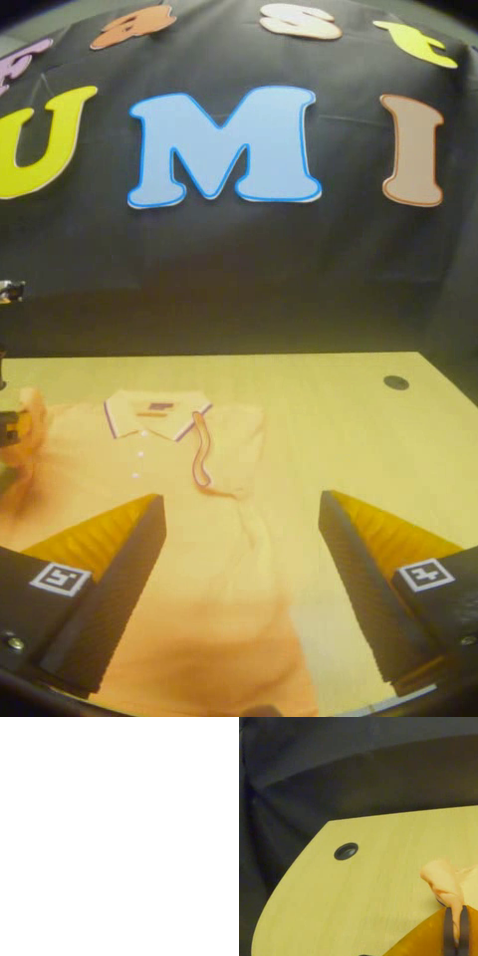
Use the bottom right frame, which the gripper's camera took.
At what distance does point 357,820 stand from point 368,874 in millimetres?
214

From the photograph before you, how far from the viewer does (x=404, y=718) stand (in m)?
0.321

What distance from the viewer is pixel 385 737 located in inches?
14.39

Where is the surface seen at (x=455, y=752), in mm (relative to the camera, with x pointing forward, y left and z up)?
(312, -180, 200)

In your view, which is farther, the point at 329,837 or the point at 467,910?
the point at 329,837

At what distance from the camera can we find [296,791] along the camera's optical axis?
0.593 meters

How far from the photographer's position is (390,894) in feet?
0.811

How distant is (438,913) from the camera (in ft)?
0.394

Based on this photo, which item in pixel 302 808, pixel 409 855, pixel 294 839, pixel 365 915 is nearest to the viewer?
pixel 365 915

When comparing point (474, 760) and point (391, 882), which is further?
point (474, 760)

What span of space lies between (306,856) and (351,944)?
26.3 cm

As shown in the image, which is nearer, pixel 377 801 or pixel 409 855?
pixel 409 855

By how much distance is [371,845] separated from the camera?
0.366 meters

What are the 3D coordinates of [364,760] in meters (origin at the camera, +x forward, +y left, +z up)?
(0.423, 0.002, 0.198)

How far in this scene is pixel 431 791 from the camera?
39.3 centimetres

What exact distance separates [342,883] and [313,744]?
402 mm

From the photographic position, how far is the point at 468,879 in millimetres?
205

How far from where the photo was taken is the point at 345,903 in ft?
0.877

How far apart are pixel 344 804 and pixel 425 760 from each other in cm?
26.3

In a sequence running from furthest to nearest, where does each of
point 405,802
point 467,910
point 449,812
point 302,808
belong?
point 302,808 > point 405,802 > point 449,812 > point 467,910

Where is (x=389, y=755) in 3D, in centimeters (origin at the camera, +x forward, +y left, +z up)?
(38.7, -5.4, 20.3)

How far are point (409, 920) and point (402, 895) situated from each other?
1.72 inches

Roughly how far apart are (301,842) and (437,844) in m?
0.593
